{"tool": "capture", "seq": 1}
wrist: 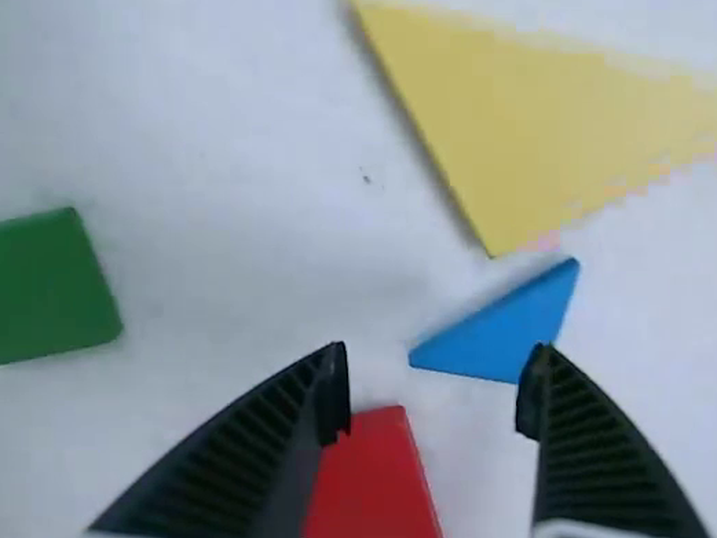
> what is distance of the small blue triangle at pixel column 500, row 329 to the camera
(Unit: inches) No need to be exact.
6 inches
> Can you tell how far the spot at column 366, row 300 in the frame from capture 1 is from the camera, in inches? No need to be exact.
6 inches
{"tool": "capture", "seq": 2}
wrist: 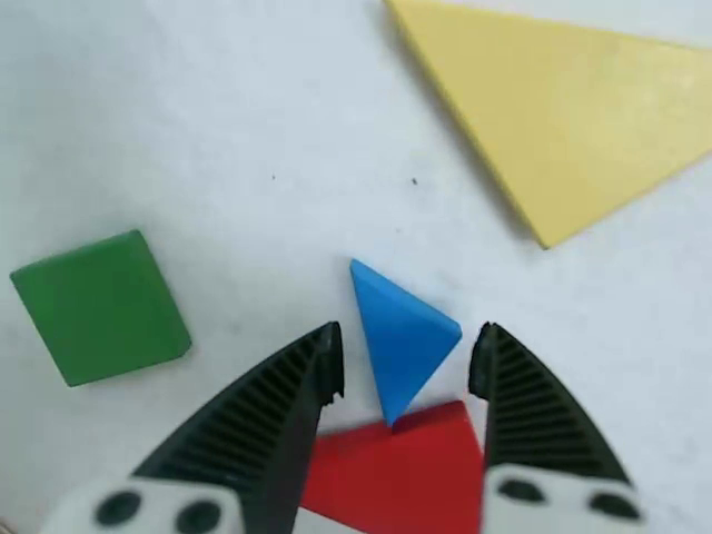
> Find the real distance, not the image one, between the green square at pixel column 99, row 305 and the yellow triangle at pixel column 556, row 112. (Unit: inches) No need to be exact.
5 inches
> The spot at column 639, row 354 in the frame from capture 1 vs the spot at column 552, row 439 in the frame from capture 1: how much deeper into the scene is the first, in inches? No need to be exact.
2 inches
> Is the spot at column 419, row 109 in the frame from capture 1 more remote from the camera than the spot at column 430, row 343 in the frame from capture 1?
no
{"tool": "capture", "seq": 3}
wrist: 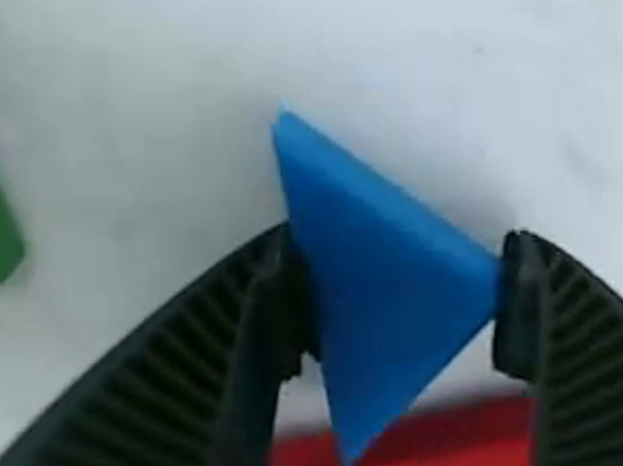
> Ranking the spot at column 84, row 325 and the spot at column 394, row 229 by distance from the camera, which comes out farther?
the spot at column 84, row 325
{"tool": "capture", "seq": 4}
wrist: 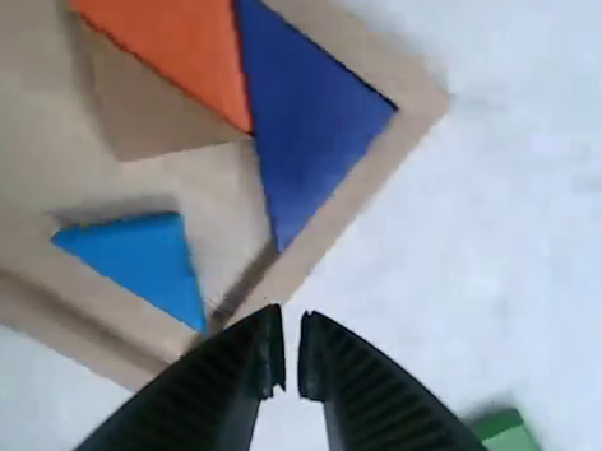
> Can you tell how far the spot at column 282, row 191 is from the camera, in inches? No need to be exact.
6 inches
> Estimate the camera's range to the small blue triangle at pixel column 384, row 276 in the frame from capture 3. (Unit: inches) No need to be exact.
5 inches
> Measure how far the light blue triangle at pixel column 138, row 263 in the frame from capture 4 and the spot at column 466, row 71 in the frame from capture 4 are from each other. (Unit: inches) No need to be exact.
4 inches
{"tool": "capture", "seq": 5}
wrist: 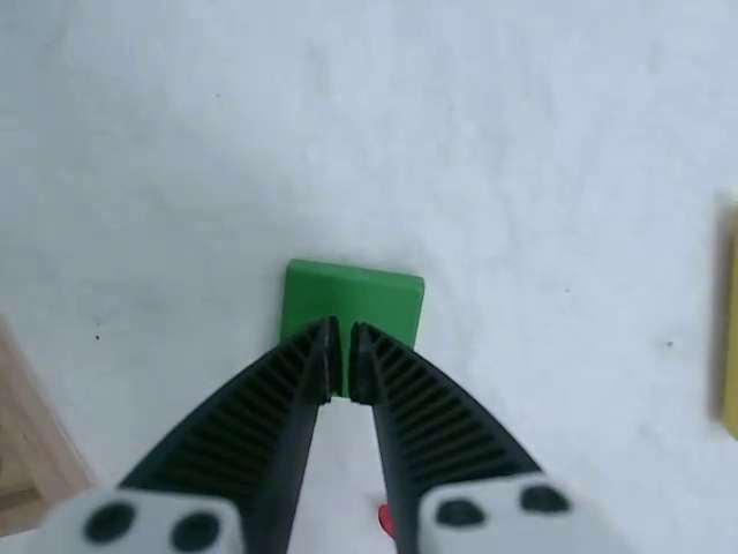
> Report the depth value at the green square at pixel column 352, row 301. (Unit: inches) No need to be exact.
5 inches
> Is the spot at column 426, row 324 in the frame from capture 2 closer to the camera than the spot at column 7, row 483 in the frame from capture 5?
yes
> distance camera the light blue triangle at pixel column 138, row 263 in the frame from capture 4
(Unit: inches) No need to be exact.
6 inches
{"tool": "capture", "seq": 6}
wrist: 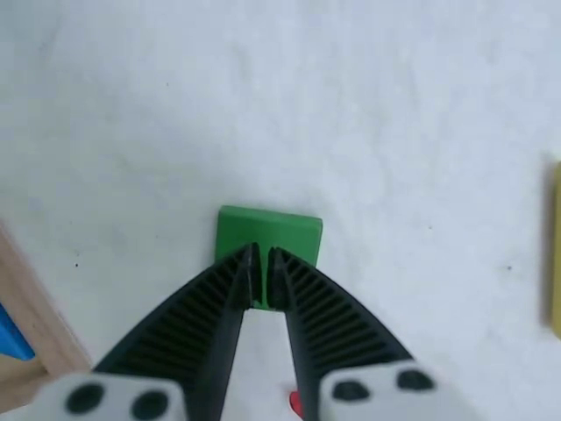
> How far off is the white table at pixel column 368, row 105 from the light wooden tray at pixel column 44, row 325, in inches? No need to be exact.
6 inches
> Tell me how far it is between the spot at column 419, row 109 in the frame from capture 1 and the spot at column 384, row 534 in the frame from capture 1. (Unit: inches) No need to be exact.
5 inches
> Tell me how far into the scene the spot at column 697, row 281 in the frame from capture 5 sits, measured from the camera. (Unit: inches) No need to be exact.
5 inches
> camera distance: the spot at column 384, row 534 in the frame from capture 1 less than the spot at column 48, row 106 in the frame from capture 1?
no
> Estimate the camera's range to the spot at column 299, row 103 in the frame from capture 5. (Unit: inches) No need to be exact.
5 inches
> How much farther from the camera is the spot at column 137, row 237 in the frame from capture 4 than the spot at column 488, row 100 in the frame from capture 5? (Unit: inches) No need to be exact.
1 inch
